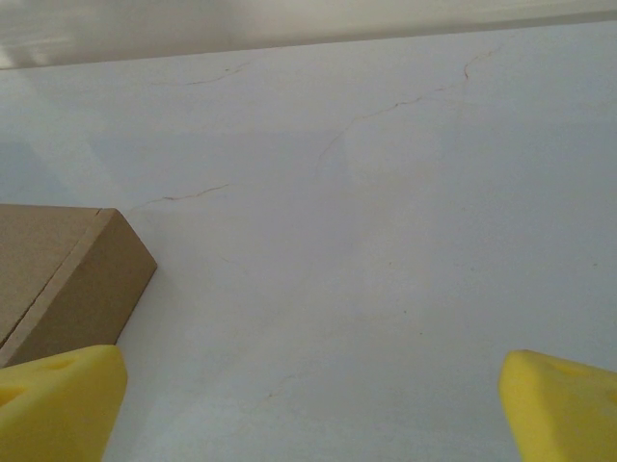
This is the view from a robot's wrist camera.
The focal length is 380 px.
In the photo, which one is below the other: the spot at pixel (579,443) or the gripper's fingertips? The spot at pixel (579,443).
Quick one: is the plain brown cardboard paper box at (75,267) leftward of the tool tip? Yes.
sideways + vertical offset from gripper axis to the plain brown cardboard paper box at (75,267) Left 4.3 inches, down 0.8 inches.
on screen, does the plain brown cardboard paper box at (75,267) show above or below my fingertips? Above.
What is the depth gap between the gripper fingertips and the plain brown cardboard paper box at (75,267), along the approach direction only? 3.1 inches.
